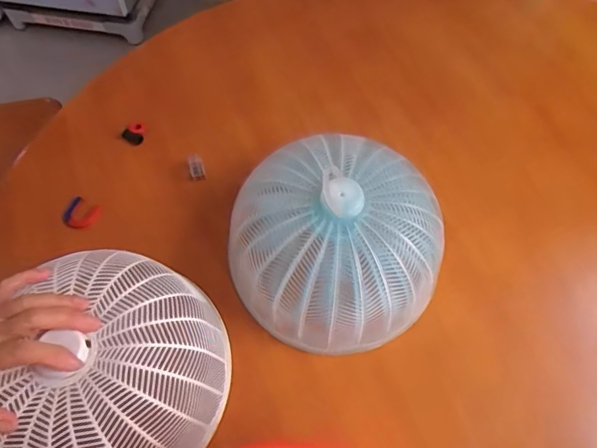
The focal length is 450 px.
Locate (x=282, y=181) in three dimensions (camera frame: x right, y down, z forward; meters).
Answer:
(-0.017, -0.044, 0.465)

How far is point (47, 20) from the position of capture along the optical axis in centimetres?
170.1

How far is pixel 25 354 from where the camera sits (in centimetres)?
34.8

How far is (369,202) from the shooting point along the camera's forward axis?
0.444 m

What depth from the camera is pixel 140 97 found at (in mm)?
652

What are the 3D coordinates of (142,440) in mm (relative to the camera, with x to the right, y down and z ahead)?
(-126, 175, 366)

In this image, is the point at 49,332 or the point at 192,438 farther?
the point at 192,438

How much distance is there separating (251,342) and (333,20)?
0.508 m

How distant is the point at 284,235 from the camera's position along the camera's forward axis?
0.436 meters

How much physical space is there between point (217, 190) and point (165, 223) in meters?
0.079

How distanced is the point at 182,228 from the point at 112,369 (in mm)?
229

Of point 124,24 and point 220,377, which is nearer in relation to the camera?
point 220,377

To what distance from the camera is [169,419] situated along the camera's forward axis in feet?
1.249

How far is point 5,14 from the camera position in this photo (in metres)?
1.699

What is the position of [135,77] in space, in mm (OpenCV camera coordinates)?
(-241, -217, 671)

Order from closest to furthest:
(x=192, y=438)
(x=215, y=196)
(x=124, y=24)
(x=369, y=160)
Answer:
(x=192, y=438)
(x=369, y=160)
(x=215, y=196)
(x=124, y=24)

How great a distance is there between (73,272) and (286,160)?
0.774ft

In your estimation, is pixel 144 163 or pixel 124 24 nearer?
pixel 144 163

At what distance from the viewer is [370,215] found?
17.42 inches

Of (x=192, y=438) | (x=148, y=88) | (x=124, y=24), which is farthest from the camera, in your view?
(x=124, y=24)

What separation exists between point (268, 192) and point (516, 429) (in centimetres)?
34.9

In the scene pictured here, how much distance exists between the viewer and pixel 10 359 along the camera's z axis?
346 millimetres

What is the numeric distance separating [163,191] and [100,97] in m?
0.187
